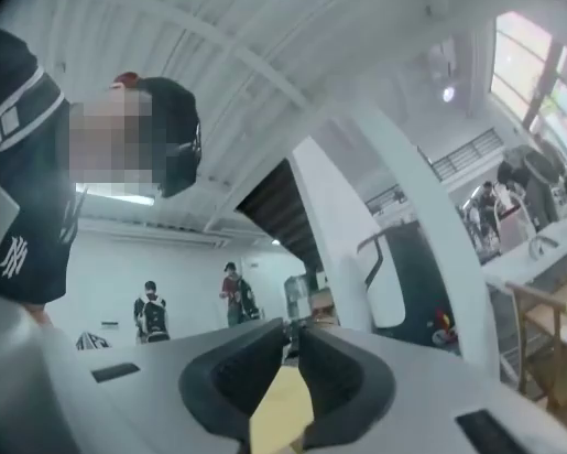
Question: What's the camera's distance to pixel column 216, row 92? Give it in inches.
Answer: About 52.0 inches from the camera.

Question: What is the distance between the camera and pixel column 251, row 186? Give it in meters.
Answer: I'd estimate 2.372 meters.

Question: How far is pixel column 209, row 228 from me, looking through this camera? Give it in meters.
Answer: Depth: 3.037 meters.

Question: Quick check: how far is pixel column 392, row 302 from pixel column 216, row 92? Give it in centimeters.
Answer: roughly 249.8 centimeters

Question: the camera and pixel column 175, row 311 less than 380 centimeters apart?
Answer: Yes.

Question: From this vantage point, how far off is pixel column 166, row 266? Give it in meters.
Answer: About 2.789 meters.

